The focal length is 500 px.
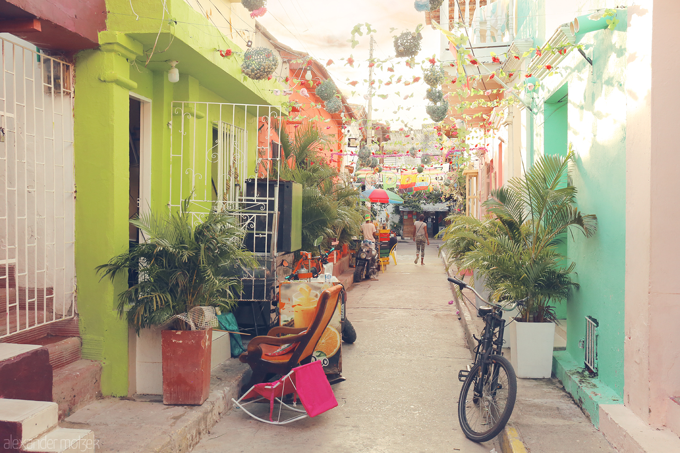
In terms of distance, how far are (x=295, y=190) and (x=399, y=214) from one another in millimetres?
31726

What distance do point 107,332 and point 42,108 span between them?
1921mm

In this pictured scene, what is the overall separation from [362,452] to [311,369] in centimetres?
83

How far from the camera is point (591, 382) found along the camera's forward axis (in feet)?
14.3

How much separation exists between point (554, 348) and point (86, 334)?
15.8 ft

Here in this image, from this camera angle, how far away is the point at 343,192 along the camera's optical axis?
36.9ft

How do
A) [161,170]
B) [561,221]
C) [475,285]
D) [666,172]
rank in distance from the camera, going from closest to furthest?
1. [666,172]
2. [561,221]
3. [161,170]
4. [475,285]

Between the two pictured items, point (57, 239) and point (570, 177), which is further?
point (570, 177)

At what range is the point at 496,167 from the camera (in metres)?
11.4

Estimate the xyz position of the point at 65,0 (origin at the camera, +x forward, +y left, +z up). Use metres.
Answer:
(3.89, 2.13, 1.75)

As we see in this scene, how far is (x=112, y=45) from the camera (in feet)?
14.0

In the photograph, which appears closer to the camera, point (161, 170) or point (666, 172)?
point (666, 172)

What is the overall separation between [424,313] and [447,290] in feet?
10.0

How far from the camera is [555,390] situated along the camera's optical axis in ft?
15.4

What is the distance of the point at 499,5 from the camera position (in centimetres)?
952

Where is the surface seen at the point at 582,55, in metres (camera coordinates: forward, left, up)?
(4.71, -2.27, 1.60)

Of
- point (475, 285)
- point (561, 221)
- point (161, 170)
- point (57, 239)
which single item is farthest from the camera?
point (475, 285)

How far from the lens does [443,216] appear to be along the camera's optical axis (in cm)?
3825

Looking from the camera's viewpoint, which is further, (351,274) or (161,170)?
(351,274)

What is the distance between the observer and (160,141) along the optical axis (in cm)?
590

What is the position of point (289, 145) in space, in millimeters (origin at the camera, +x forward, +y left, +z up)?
(9336, 942, 1500)

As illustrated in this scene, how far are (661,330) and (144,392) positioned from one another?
13.5 feet

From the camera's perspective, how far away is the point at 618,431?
3.46 meters
